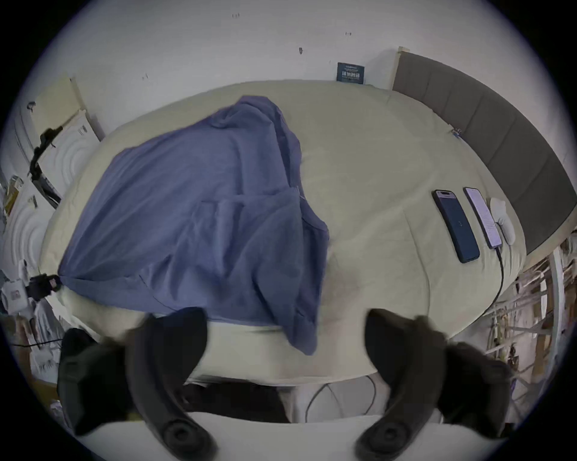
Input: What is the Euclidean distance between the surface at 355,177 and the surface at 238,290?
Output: 9.5 inches.
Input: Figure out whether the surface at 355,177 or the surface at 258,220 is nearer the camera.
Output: The surface at 258,220.
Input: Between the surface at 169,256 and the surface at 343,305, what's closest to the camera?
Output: The surface at 343,305.
